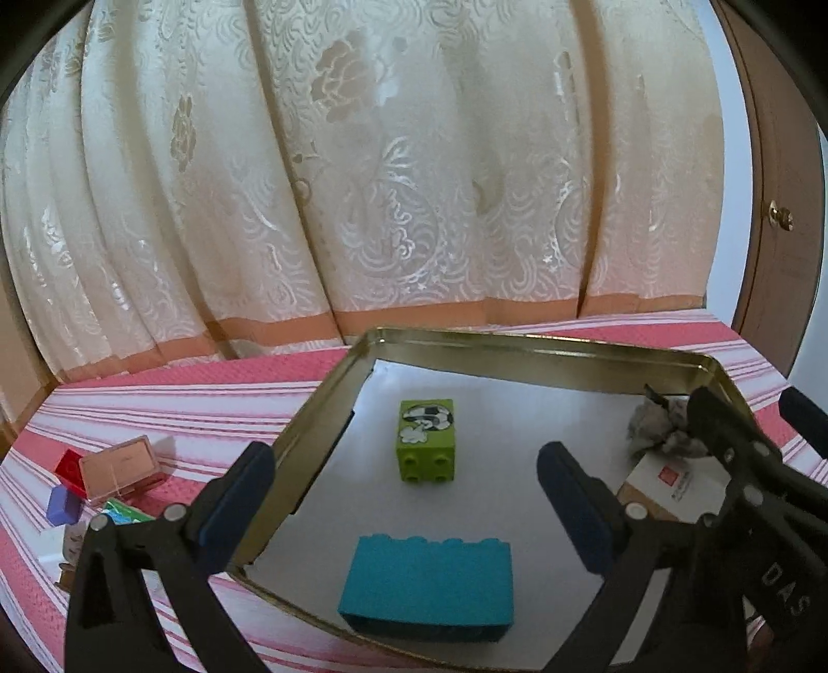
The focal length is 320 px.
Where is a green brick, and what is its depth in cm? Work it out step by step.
Position in the image: (427, 421)
Endpoints: (424, 399), (426, 480)
Span in the image = √((426 - 424)² + (480 - 399)²) = 81 px
Physical span ≈ 4.8 cm
Distance = focal length × physical span / span in the image = 320 × 4.8 / 81 = 19.0 cm
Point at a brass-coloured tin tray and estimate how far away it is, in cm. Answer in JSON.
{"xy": [542, 361], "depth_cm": 22.0}
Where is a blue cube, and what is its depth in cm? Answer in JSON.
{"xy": [415, 587], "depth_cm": 9.4}
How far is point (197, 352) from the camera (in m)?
0.324
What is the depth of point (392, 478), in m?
0.181
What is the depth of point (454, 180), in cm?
24.0
